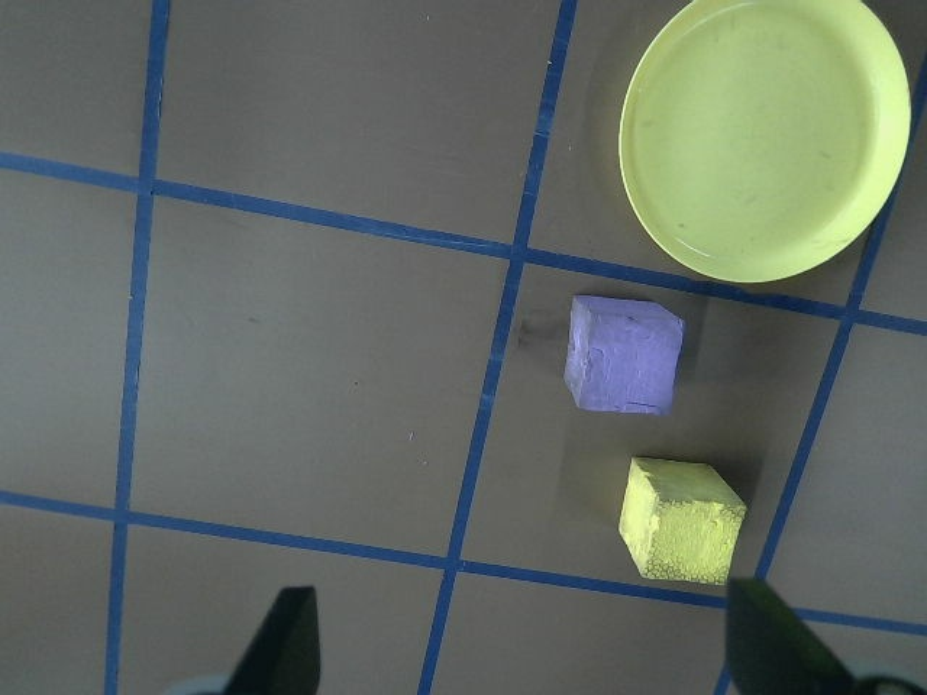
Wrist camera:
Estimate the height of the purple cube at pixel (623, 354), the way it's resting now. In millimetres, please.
Around 58 mm
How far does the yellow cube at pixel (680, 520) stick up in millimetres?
Around 62 mm
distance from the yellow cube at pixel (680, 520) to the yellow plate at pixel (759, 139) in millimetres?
Around 251 mm
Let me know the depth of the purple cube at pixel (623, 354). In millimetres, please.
Around 406 mm
